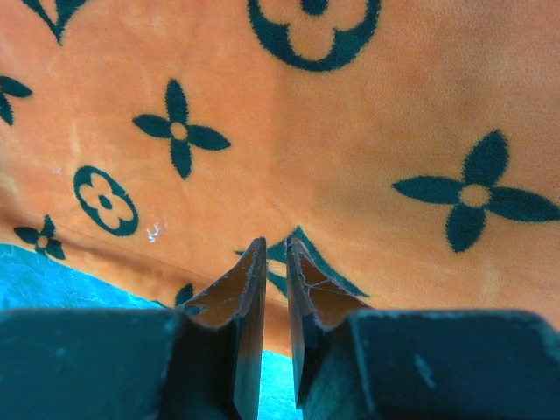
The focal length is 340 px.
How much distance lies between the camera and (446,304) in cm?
15.6

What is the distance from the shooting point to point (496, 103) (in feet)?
0.377

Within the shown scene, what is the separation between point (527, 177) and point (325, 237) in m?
0.087

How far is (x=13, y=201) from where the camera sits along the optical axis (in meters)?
0.289

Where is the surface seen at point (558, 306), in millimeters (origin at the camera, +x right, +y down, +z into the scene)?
(113, 39, 137)

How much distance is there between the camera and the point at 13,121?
0.240m

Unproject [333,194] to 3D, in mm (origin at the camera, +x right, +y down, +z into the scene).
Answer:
(25, -8, 158)

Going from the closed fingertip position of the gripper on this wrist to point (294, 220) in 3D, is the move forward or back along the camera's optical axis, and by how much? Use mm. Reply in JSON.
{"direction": "forward", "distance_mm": 25}

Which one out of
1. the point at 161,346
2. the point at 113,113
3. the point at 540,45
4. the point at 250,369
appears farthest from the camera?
the point at 113,113

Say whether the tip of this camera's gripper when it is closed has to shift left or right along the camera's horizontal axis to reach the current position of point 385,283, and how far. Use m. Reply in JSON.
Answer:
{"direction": "right", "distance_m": 0.053}

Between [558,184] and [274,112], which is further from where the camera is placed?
[274,112]

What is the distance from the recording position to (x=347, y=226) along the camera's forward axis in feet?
0.530

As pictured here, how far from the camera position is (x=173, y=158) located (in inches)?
7.54

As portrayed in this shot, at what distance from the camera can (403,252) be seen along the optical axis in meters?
0.155

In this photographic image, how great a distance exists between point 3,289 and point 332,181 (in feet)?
1.557

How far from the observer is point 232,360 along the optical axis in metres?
0.053

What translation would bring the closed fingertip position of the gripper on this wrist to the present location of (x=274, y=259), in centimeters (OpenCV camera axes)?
(-0.1, 1.0, 4.3)

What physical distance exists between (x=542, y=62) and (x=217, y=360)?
4.98 inches

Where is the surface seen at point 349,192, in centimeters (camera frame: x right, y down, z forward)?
(3.1, -0.9, 15.4)

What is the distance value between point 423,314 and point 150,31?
18.0 centimetres

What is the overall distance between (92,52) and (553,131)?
0.214 meters

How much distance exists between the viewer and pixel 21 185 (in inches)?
10.76

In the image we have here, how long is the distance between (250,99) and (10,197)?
10.09 inches

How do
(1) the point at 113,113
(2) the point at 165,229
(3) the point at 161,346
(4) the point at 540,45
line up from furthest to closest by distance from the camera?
(2) the point at 165,229 → (1) the point at 113,113 → (4) the point at 540,45 → (3) the point at 161,346

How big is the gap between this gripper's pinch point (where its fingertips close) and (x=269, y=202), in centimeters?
3.4

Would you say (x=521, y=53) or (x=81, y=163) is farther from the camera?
(x=81, y=163)
